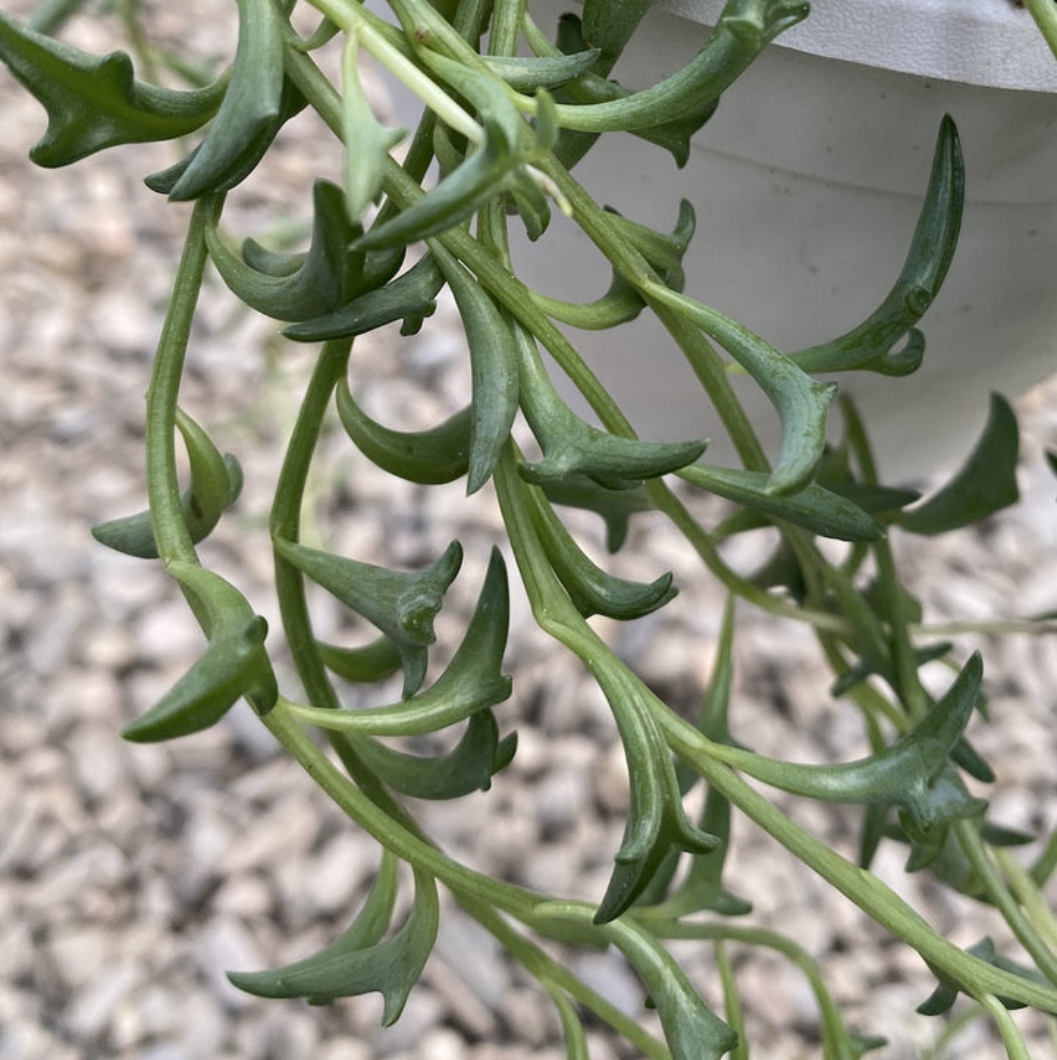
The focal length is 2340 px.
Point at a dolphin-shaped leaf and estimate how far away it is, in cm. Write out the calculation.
Position in the image: (451, 686)
Edge pixels: (331, 730), (507, 627)
Apparent size = √((507 − 331)² + (730 − 627)²) = 204 px
True size ≈ 2.1 cm
Distance from the camera = focal length × true size / apparent size = 2340 × 2.1 / 204 = 24.1 cm
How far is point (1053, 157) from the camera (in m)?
0.272
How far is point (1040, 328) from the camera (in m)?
0.305
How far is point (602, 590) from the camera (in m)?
0.240
